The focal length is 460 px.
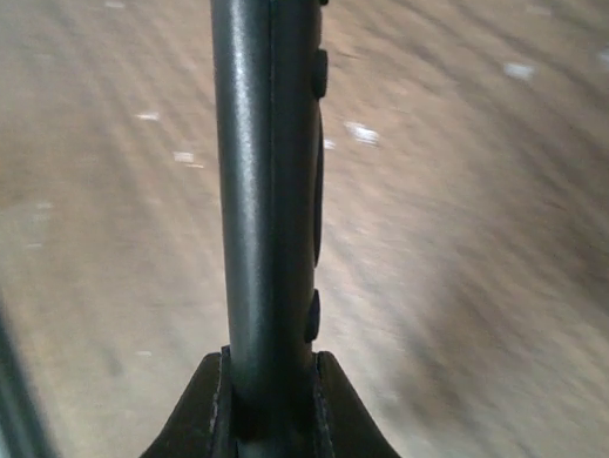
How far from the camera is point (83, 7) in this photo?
254 mm

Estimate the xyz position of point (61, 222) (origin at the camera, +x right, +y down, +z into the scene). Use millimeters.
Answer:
(-148, -4, 271)

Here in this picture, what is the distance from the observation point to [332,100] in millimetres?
171

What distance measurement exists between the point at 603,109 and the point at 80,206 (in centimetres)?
25.1

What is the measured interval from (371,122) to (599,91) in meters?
0.068

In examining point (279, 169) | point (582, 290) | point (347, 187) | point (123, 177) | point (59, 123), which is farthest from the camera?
point (59, 123)

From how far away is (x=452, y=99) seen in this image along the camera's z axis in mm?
148

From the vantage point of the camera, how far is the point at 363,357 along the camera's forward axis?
16.7 cm

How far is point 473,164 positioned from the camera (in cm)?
14.5

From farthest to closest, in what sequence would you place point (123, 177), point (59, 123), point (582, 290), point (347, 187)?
1. point (59, 123)
2. point (123, 177)
3. point (347, 187)
4. point (582, 290)

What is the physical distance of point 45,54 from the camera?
0.277m

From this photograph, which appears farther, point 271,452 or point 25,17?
point 25,17

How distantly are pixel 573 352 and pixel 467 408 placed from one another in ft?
0.119

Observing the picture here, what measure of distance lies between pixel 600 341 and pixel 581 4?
0.308 feet

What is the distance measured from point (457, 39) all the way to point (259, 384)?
12.7 cm

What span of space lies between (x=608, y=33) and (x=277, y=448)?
134 millimetres

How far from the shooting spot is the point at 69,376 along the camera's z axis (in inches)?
10.63

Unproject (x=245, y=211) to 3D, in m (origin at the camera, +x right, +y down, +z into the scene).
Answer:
(-0.008, -0.002, 0.060)

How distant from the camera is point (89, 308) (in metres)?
0.257

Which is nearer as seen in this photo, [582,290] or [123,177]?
[582,290]

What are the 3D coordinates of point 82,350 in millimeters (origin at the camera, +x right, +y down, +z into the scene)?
(-129, 71, 262)

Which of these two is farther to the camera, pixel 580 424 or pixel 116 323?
pixel 116 323

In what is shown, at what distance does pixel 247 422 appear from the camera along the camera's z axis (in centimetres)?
6.7
